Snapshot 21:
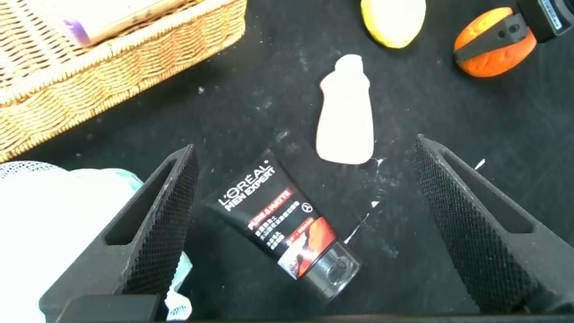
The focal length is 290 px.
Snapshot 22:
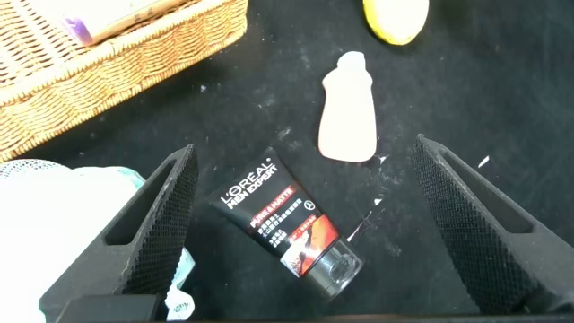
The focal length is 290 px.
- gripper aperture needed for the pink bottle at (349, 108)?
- 5cm
